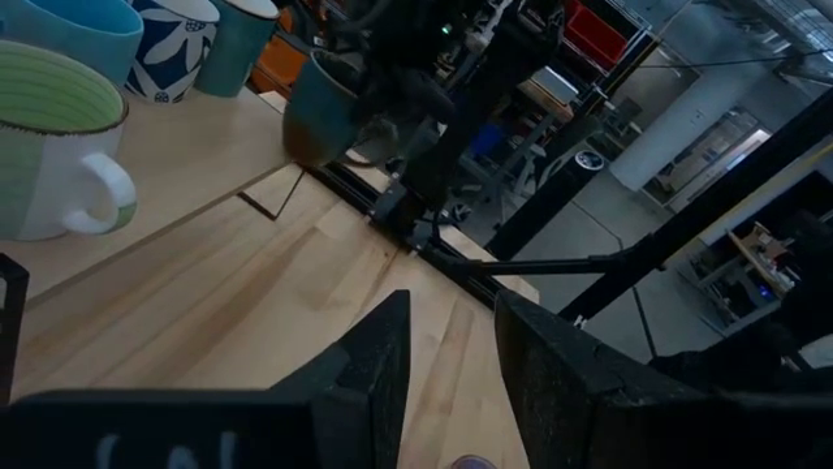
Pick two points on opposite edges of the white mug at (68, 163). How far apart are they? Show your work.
Actual size ≈ 11.0 cm
Endpoints: (68, 57), (68, 231)
Apparent size = 231 - 57 = 174 px
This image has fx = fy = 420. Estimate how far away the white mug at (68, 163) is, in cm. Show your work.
Distance from the camera = focal length * actual size / apparent size = 420 * 11.0 / 174 = 26.6 cm
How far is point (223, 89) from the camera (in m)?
0.520
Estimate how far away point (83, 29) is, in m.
0.311
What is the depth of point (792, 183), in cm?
483.7
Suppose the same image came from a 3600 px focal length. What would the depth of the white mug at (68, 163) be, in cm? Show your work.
Distance from the camera = focal length * actual size / apparent size = 3600 * 11.0 / 174 = 227.6 cm
